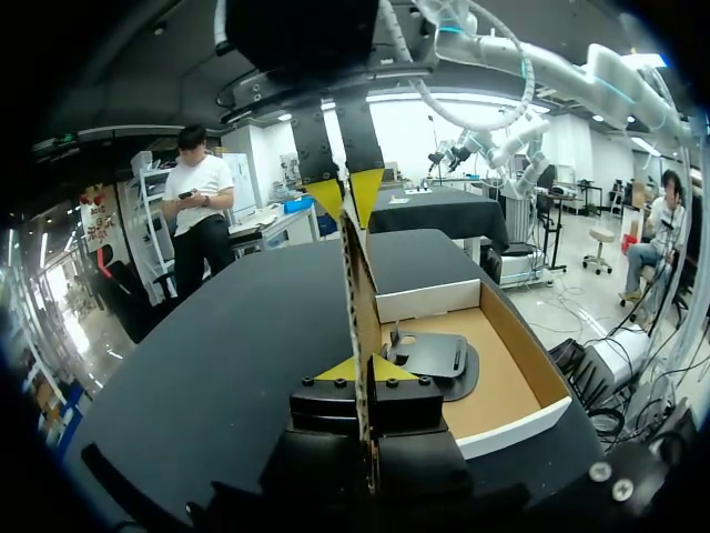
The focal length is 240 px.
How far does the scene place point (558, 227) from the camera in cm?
148.9

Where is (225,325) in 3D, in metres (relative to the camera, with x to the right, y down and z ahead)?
(-0.247, 0.090, 0.352)

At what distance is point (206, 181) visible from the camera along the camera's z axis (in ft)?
3.656

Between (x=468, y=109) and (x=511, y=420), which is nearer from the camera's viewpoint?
(x=511, y=420)

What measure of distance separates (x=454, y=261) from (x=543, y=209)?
255.4cm

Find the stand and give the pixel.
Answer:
(438, 358)

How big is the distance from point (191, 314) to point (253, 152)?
177.30 inches

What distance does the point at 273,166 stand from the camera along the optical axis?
4318mm

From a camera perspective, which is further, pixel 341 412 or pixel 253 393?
pixel 253 393

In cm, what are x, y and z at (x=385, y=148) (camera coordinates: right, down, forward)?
(37.3, -242.9, 401.3)

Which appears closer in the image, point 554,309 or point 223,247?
point 223,247

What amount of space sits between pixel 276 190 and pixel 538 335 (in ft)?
15.720

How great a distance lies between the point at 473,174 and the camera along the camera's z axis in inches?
137.43

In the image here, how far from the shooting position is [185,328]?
1.165ft

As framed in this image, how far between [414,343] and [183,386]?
0.307 m

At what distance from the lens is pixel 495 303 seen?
24.3 centimetres

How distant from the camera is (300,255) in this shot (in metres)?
0.642

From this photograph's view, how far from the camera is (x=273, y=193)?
4.336 m
